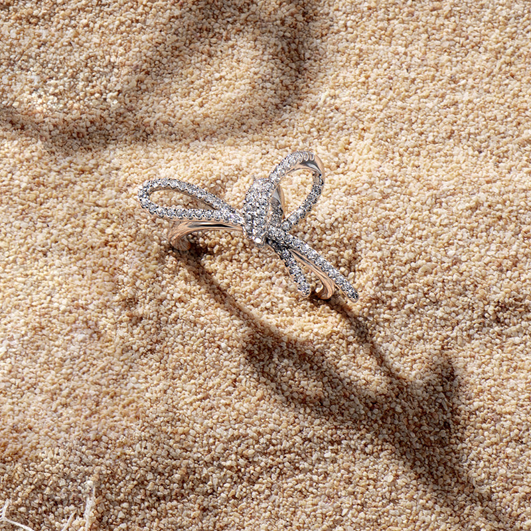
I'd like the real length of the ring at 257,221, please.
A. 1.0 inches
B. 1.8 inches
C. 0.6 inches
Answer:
A
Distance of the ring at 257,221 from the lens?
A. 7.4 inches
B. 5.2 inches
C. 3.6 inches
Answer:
C
